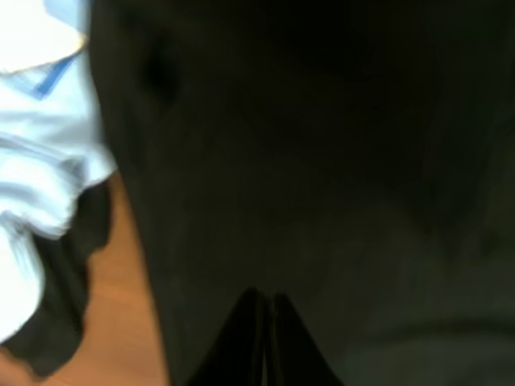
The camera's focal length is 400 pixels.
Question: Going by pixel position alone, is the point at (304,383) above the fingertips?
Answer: No.

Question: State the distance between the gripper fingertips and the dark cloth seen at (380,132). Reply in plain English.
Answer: My estimate: 11.5 cm.

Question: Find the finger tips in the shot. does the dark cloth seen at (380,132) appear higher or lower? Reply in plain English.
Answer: In the shot, the dark cloth seen at (380,132) appears higher than the finger tips.

